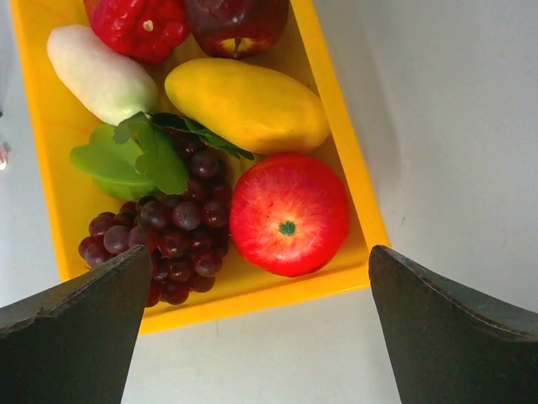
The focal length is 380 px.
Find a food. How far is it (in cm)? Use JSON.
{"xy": [243, 99], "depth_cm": 23.7}
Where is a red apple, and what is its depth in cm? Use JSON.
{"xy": [289, 217], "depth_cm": 20.4}
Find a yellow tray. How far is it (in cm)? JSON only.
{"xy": [248, 291], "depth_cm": 24.1}
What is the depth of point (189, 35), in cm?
32.0
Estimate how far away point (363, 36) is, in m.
0.266
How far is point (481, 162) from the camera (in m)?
0.236
